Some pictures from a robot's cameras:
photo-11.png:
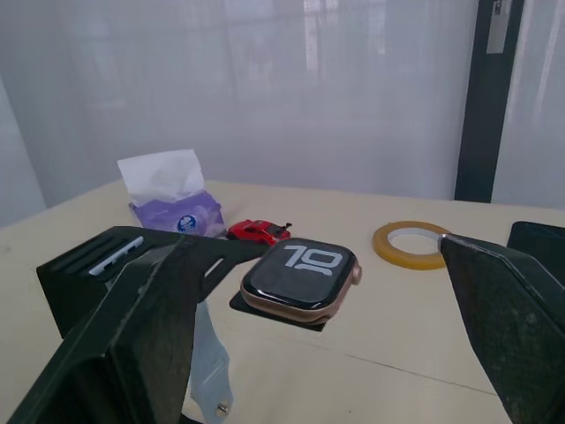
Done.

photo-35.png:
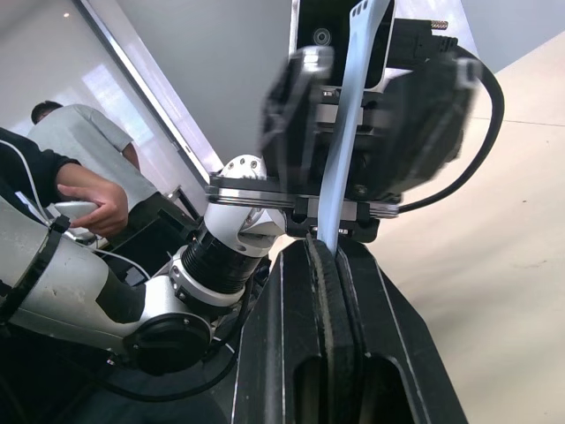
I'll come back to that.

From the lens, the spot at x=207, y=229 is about 10.5 inches away.
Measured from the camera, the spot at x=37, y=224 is 10.0 inches away.
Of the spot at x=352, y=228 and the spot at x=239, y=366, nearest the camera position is the spot at x=239, y=366.
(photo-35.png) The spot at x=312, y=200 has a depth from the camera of 5.0 inches.
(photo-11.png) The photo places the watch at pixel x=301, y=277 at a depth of 4.7 inches.
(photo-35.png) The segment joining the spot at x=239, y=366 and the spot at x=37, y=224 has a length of 10.2 inches.
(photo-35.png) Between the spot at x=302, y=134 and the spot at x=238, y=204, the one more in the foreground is the spot at x=302, y=134.
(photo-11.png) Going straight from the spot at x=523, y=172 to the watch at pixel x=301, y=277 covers 29.1 inches.
